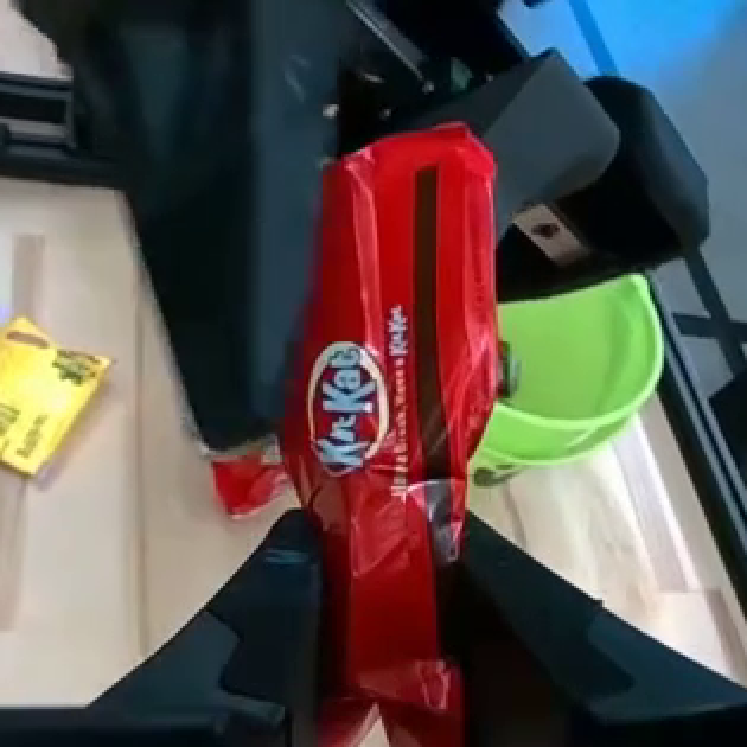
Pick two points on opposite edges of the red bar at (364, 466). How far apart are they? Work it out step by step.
Real size ≈ 2.3 cm
Edges: (287, 461), (469, 475)
Size in the image = √((469 - 287)² + (475 - 461)²) = 183 px
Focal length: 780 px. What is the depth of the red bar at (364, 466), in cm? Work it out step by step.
Depth = focal length × real size / size in the image = 780 × 2.3 / 183 = 9.8 cm
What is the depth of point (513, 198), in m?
0.126
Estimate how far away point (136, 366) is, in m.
0.432
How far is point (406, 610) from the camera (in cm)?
9.3
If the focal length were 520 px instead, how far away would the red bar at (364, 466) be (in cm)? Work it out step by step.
Depth = focal length × real size / size in the image = 520 × 2.3 / 183 = 6.5 cm
